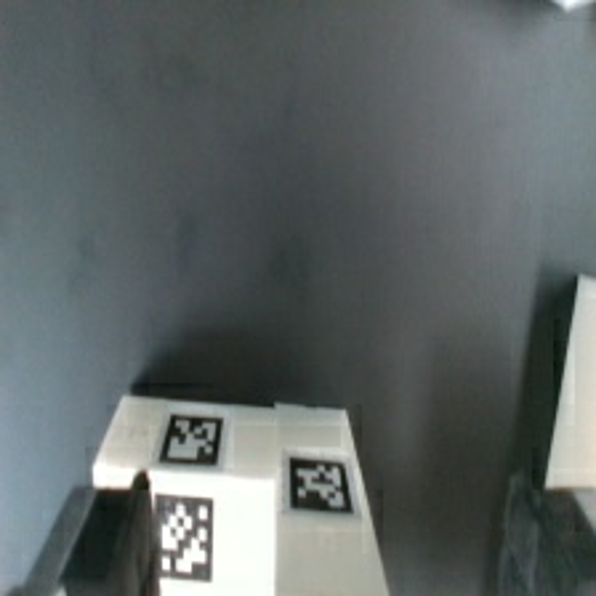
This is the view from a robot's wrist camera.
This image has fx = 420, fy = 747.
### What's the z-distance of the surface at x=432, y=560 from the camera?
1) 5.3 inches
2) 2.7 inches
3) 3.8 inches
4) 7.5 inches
4) 7.5 inches

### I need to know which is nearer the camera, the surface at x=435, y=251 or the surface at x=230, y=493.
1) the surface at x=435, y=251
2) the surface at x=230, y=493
2) the surface at x=230, y=493

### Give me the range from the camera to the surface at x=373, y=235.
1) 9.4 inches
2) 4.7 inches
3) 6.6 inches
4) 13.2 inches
3) 6.6 inches

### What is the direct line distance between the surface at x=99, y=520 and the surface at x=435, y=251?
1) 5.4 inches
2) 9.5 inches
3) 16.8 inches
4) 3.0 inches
1) 5.4 inches

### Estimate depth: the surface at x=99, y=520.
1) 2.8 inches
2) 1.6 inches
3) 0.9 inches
1) 2.8 inches

